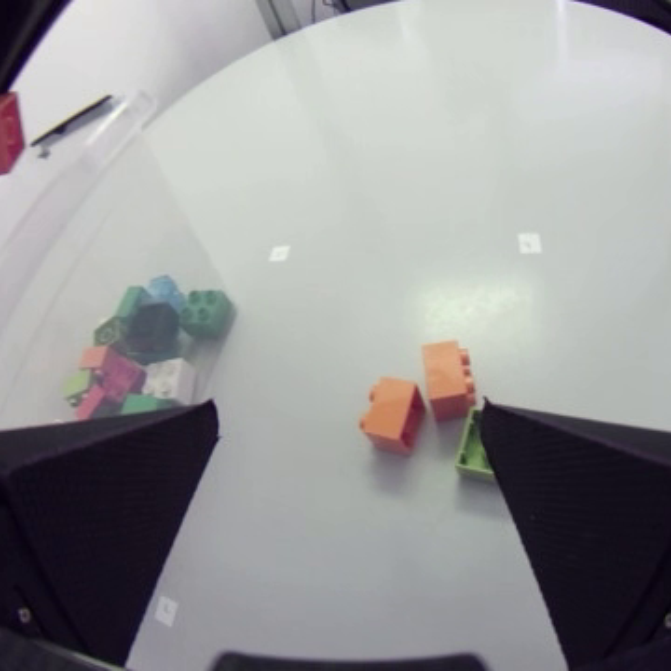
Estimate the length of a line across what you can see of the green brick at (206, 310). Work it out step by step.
Real size ≈ 3.3 cm
Edges: (206, 291), (206, 338)
Size in the image = 338 − 291 = 47 px
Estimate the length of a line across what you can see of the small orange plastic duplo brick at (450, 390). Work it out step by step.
Real size ≈ 3.9 cm
Edges: (443, 343), (455, 417)
Size in the image = √((455 − 443)² + (417 − 343)²) = 75 px
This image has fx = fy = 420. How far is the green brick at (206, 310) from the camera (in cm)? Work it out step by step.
Distance = focal length × real size / size in the image = 420 × 3.3 / 47 = 29.5 cm
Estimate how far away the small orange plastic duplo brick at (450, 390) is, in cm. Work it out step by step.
Distance = focal length × real size / size in the image = 420 × 3.9 / 75 = 21.8 cm
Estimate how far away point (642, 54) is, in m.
0.388
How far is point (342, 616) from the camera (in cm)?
17.2
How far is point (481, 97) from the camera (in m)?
0.402
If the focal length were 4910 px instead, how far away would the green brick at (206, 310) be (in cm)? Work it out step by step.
Distance = focal length × real size / size in the image = 4910 × 3.3 / 47 = 344.7 cm
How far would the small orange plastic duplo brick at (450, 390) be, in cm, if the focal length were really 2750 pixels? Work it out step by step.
Distance = focal length × real size / size in the image = 2750 × 3.9 / 75 = 143.0 cm
